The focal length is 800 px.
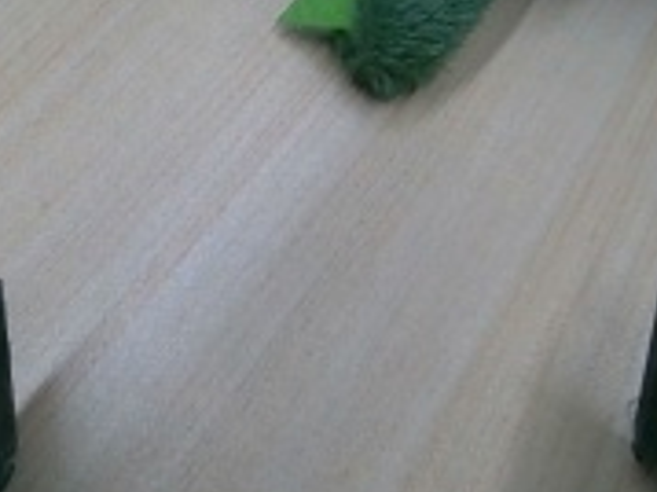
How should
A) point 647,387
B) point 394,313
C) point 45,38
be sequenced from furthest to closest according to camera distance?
point 45,38
point 394,313
point 647,387

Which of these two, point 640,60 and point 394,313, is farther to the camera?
point 640,60

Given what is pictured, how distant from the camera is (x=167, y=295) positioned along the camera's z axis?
0.367ft

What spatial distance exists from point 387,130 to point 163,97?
0.037 meters

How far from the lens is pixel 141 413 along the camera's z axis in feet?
0.337

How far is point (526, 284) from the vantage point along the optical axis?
0.117 metres

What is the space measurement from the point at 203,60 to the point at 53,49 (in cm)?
2.6

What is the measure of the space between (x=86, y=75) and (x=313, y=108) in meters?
0.038

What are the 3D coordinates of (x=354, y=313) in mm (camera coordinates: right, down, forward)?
(3, 10, 113)

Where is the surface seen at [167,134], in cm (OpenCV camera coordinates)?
(-2.6, -1.8, 12.6)

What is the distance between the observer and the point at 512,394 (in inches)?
4.28

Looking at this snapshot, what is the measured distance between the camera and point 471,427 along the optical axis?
0.106m

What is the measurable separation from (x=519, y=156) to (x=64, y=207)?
71mm

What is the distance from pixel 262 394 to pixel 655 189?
0.069m

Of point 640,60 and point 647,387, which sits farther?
point 640,60

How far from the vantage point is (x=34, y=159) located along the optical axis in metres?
0.121

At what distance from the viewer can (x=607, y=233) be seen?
12.3 centimetres

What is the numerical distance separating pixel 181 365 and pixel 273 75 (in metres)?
0.053

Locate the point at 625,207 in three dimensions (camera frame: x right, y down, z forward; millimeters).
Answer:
(45, -6, 125)

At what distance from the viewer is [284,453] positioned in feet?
0.335

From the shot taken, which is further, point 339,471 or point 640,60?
point 640,60

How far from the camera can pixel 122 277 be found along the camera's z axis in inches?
4.43

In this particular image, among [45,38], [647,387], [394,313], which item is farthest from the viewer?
[45,38]
